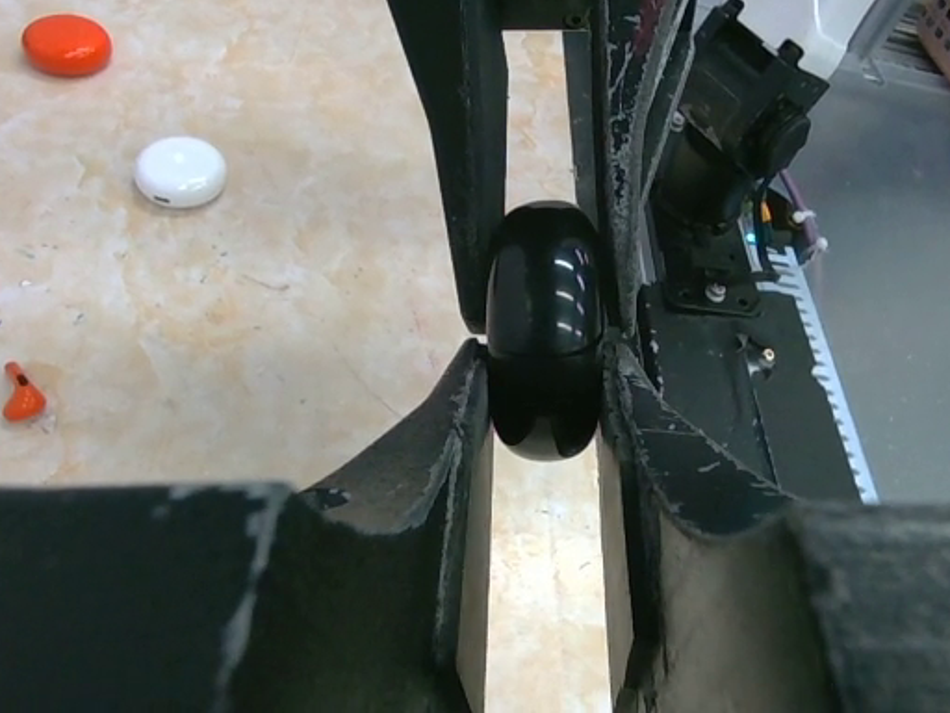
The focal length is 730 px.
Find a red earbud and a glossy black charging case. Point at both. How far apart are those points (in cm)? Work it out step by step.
Red earbud: at (23, 392), depth ≈ 31.9 cm
Glossy black charging case: at (546, 329), depth ≈ 12.1 cm
Offset across the image ≈ 23.7 cm
Depth offset = 31.9 − 12.1 = 19.8 cm
Distance = √(offset across the image² + depth offset²) = √(23.7² + 19.8²) = 30.9 cm
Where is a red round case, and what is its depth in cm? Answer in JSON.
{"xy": [65, 45], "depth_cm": 45.3}
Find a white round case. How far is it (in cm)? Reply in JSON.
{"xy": [180, 173], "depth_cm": 41.3}
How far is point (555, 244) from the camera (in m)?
0.127
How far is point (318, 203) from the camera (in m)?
0.452
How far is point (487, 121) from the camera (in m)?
0.139
